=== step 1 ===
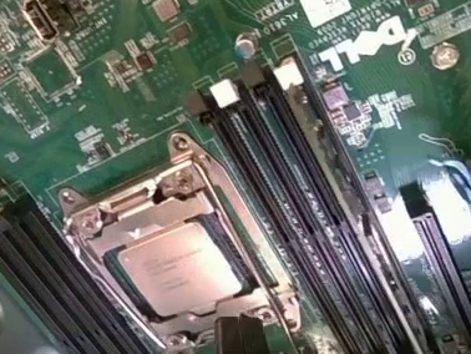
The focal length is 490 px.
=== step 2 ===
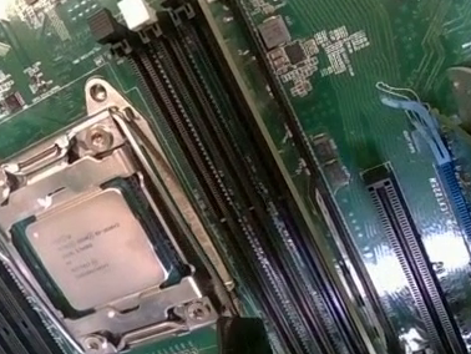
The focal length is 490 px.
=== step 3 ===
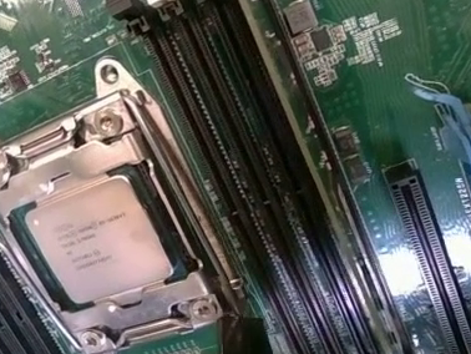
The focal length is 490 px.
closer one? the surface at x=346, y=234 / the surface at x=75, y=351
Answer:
the surface at x=346, y=234
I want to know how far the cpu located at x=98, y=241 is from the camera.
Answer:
around 15.8 centimeters
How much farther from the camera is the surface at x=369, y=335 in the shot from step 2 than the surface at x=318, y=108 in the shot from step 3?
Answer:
2.7 centimeters
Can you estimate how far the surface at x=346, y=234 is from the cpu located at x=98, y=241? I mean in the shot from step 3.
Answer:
around 7.9 centimeters
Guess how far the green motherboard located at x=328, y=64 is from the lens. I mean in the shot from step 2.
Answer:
around 14.3 centimeters
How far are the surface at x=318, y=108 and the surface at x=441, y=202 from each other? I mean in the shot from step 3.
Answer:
around 4.6 centimeters
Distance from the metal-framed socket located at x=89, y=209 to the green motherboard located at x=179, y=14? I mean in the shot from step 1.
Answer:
around 8.7 centimeters
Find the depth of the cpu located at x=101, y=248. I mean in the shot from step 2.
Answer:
around 16.6 centimeters
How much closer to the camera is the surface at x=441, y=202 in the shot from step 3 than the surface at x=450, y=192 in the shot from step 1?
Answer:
3.4 centimeters
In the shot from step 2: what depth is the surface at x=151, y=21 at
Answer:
around 12.8 centimeters
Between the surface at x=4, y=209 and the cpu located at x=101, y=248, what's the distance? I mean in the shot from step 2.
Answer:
around 3.8 centimeters
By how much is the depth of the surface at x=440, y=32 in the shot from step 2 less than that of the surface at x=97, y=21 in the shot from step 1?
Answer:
3.1 centimeters
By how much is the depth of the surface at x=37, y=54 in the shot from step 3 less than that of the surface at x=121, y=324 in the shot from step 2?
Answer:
3.1 centimeters
